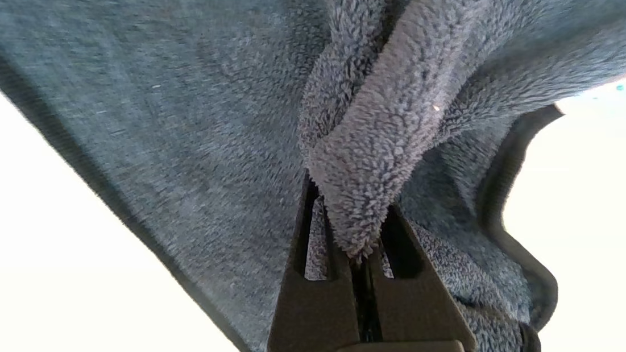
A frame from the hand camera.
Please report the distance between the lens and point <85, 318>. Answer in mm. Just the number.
164

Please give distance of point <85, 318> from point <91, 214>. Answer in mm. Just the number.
54

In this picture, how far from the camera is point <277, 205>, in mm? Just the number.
143

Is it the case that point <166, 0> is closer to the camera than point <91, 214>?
yes

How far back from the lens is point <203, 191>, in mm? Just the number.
141

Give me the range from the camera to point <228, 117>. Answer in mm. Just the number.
130

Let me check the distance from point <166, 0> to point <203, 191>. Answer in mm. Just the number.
67

